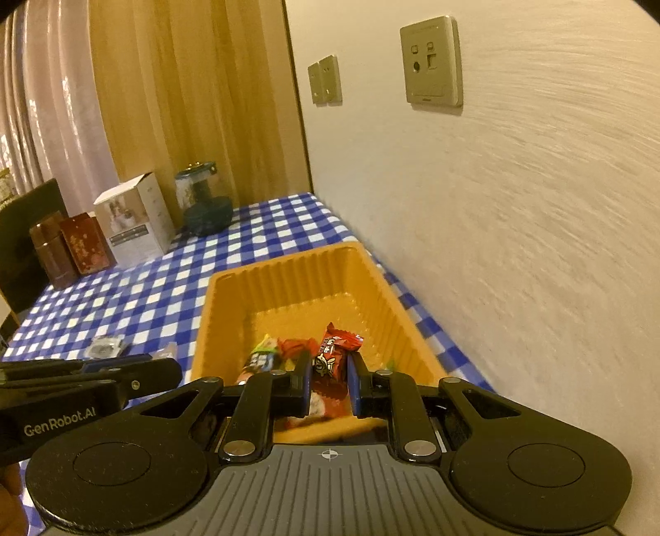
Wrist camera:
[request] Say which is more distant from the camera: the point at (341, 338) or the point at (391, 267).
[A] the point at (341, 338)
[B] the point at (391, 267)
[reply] B
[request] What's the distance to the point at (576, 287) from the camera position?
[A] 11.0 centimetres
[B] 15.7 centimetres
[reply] B
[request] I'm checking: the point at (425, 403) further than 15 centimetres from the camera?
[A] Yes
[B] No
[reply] B
